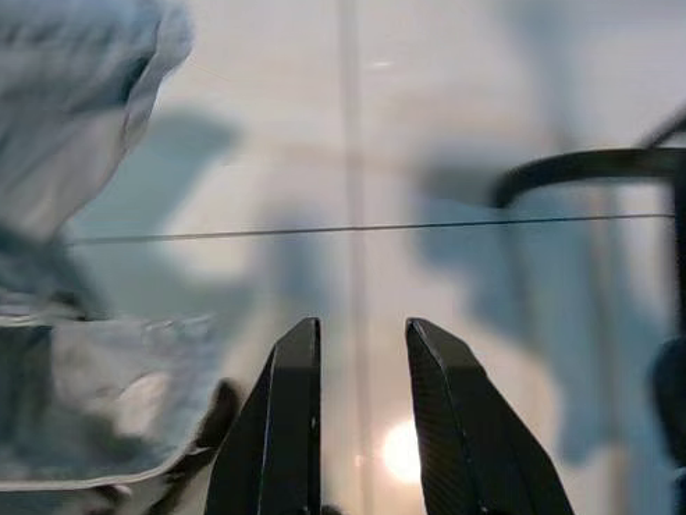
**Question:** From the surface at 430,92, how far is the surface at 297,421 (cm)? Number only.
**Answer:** 69.7

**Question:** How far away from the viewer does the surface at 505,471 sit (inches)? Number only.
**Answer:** 2.9

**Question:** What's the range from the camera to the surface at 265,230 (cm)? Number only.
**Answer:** 69.7

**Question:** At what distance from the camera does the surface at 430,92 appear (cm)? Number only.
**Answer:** 72.5

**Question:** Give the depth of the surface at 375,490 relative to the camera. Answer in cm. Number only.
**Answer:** 63.4

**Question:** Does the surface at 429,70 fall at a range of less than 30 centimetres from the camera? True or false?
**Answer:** false

